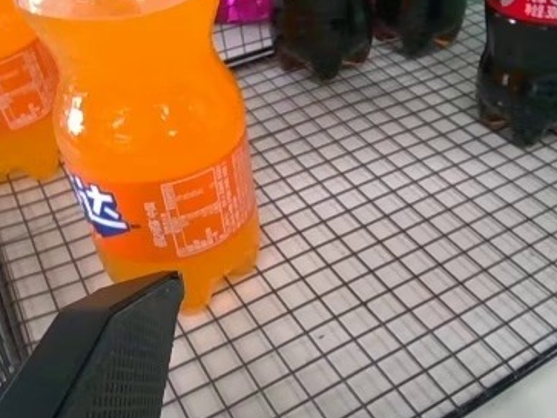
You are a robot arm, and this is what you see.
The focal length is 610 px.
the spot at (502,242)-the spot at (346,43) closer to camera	the spot at (502,242)
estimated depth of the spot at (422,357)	8.4 inches
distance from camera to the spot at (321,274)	9.8 inches
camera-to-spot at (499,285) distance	9.3 inches
